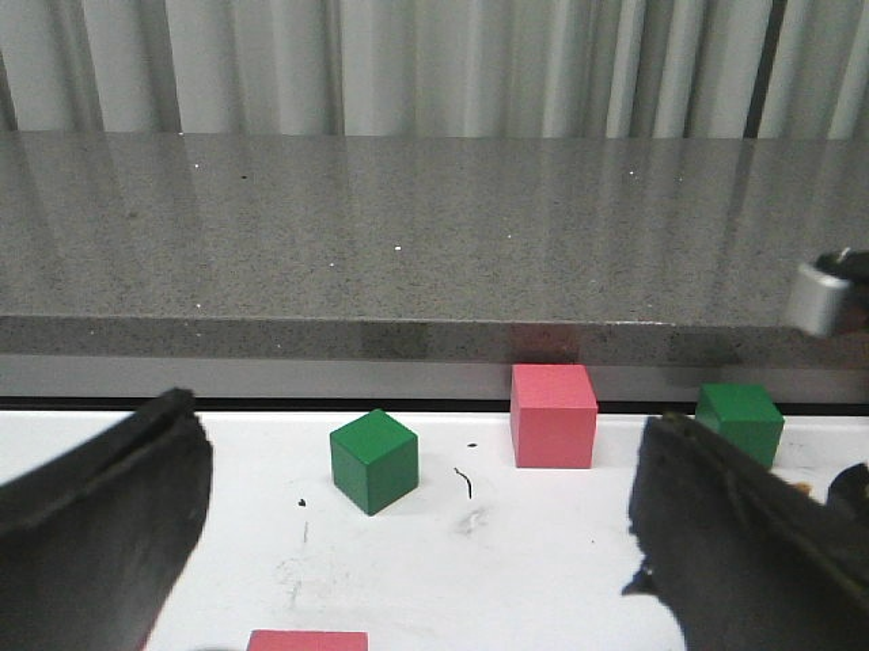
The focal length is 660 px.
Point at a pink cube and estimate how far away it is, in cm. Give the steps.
Location: (553, 403)
Endpoints: (553, 365), (553, 467)
Size in pixels = 467 - 365 = 102 px
Physical size ≈ 8.1 cm
Distance = focal length · physical size / size in pixels = 660 · 8.1 / 102 = 52.4 cm
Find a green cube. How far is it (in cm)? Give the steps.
Location: (375, 450)
Endpoints: (335, 484), (414, 434)
Size in pixels = √((414 - 335)² + (484 - 434)²) = 93 px
Physical size ≈ 7.4 cm
Distance = focal length · physical size / size in pixels = 660 · 7.4 / 93 = 52.5 cm
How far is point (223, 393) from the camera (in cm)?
60.1
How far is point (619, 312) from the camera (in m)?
0.565
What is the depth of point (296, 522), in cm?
48.2
